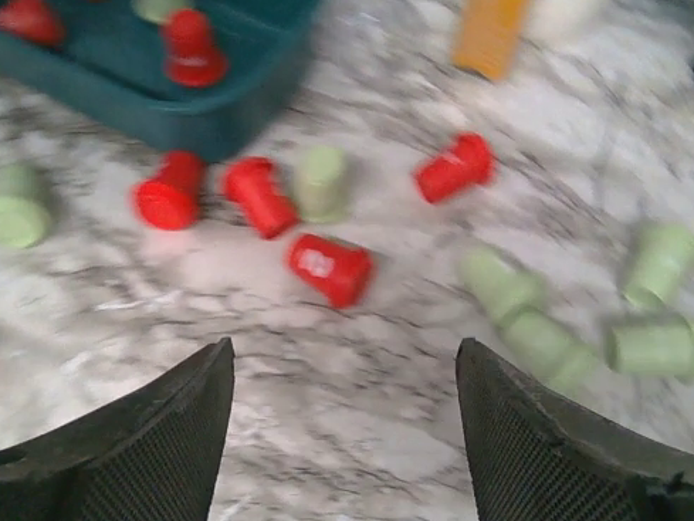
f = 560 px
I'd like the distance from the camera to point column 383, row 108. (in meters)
I'd say 0.395m.
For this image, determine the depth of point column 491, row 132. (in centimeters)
Estimated at 38.9cm.
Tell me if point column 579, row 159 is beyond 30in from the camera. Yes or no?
No.
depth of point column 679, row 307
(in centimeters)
Close to 32.7cm.
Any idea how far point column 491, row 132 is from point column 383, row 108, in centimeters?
7.7cm
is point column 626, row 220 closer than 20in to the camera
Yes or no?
Yes.
